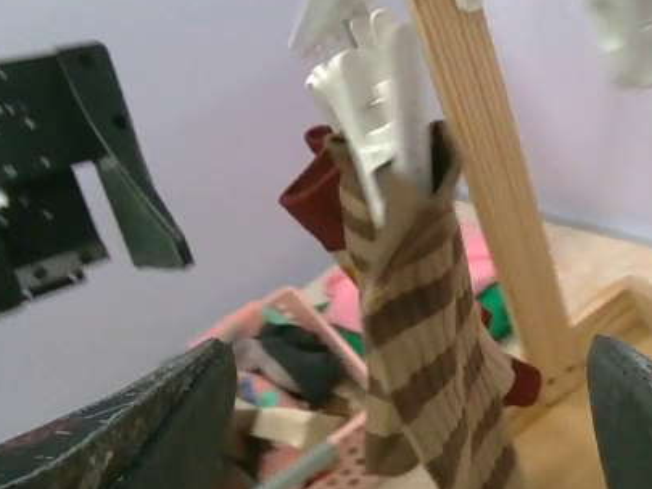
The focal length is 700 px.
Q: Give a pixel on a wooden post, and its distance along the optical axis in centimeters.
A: 480,139, 49.2 cm
